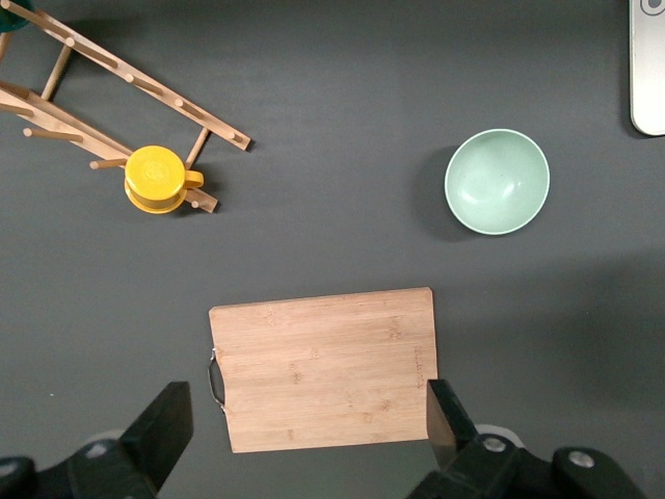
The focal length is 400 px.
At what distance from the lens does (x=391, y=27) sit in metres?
0.543

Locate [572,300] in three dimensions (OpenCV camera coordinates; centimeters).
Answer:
(35.2, 7.0, 59.6)

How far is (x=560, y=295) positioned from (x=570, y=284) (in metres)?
0.022

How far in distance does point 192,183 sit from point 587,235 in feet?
1.829

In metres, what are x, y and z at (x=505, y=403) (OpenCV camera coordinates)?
(0.265, 0.234, 0.624)

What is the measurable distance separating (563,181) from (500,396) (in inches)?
13.24

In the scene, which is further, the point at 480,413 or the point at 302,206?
the point at 480,413

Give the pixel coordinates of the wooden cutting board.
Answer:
(323, 364)

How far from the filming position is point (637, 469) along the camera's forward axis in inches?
25.03

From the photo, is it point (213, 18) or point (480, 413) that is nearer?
point (213, 18)

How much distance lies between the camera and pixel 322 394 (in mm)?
615

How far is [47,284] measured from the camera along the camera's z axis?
613mm

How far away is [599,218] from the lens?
0.576 m

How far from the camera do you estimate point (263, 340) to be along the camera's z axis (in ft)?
1.982

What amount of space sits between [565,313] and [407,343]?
0.242 m

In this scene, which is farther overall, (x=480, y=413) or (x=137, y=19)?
(x=480, y=413)

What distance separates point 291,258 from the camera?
23.49 inches

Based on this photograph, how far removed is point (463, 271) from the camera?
23.35 inches
